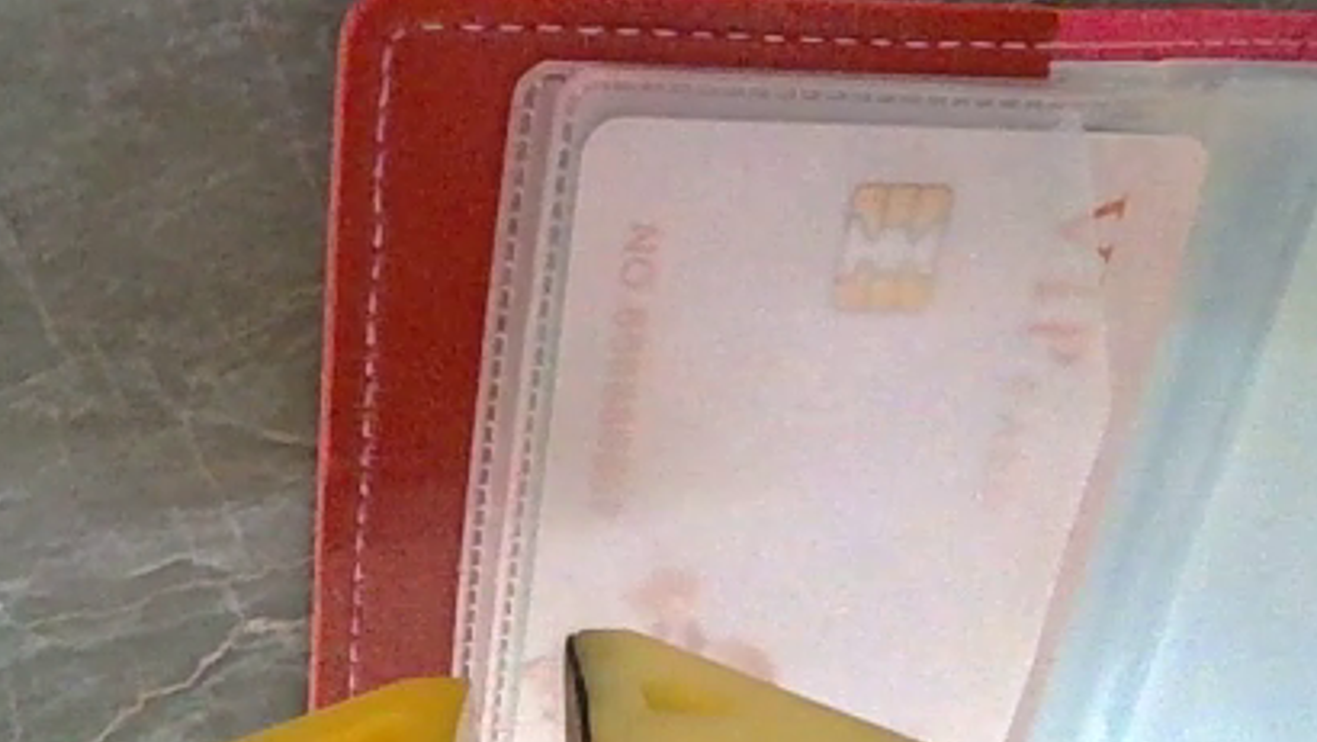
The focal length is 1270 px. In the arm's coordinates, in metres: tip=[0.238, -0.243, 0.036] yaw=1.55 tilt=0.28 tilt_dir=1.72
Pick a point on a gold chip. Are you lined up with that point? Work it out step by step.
Gold chip: pixel (894, 245)
Going straight down, the gripper lands at: (457, 533)
Offset right in the image ≈ 0.040 m
Offset up in the image ≈ 0.024 m
Image right, in the arm's axes = (cos(yaw), sin(yaw)) = (cos(1.55), sin(1.55)) = (0.021, 1.000)
Image up, in the arm's axes = (-sin(yaw), cos(yaw)) = (-1.000, 0.021)
Move = offset right · image right + offset up · image up = 0.040 · (0.021, 1.000) + 0.024 · (-1.000, 0.021) = (-0.023, 0.041) m
New position = tip + move = (0.238, -0.243) + (-0.023, 0.041) = (0.215, -0.202) m
Distance to move = √((-0.023)² + 0.041²) = 0.047 m
Lined up (within 0.02 m)? 0.047 ≥ 0.02, so no
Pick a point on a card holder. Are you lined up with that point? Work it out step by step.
Card holder: pixel (409, 326)
Going straight down, the gripper lands at: (457, 533)
Offset right in the image ≈ -0.002 m
Offset up in the image ≈ 0.020 m
Image right, in the arm's axes = (cos(yaw), sin(yaw)) = (cos(1.55), sin(1.55)) = (0.021, 1.000)
Image up, in the arm's axes = (-sin(yaw), cos(yaw)) = (-1.000, 0.021)
Move = offset right · image right + offset up · image up = -0.002 · (0.021, 1.000) + 0.020 · (-1.000, 0.021) = (-0.020, -0.002) m
New position = tip + move = (0.238, -0.243) + (-0.020, -0.002) = (0.218, -0.245) m
Distance to move = √((-0.020)² + (-0.002)²) = 0.02010 m
Lined up (within 0.02 m)? 0.02010 ≥ 0.02, so no
